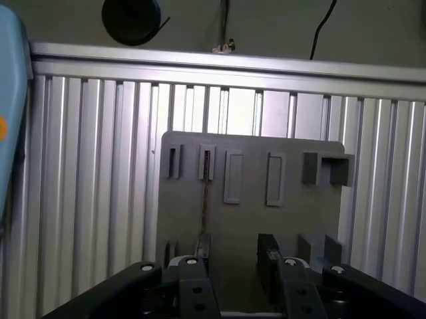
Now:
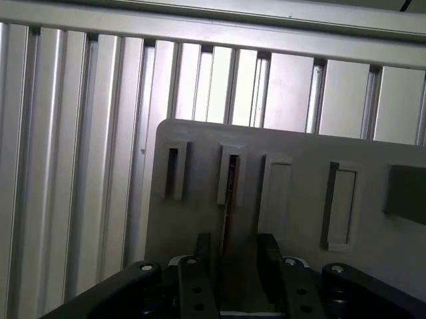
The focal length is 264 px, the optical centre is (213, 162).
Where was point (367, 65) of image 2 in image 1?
[288, 93]
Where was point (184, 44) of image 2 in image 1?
[176, 85]
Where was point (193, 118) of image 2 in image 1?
[183, 130]
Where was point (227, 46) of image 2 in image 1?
[202, 85]
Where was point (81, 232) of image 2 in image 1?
[117, 203]
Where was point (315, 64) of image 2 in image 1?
[257, 93]
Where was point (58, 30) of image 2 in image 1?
[99, 80]
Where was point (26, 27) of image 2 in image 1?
[79, 79]
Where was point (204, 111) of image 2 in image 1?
[190, 126]
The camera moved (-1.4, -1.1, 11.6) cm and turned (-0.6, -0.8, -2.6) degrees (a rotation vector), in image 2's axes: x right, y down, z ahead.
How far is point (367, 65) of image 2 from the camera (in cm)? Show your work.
Match in image 1: (288, 93)
Lens distortion: small
Without the rotation = (288, 93) rotated by (0.6, 0.8, 2.6) degrees = (295, 93)
Parallax in x = 295 - 367 = -72 px
Pixels from centre = 295 - 213 = 82 px
Depth = (focal length * move right - pixels from centre * move ahead) / parallax = (264 * (-1.4) - 82 * 11.6) / (-72) = (-369.6 - 951.2) / (-72) = -1320.8 / (-72) = 18.3 cm
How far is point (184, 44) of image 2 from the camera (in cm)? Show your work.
Match in image 1: (176, 85)
Lens distortion: small
Without the rotation = (176, 85) rotated by (0.6, 0.8, 2.6) degrees = (183, 81)
Parallax in y = 81 - 44 = 37 px
Pixels from centre = 81 - 162 = -81 px
Depth = (focal length * move down - pixels from centre * move ahead) / parallax = (264 * (-1.1) - (-81) * 11.6) / 37 = (-290.4 - (-939.6)) / 37 = 649.2 / 37 = 17.5 cm
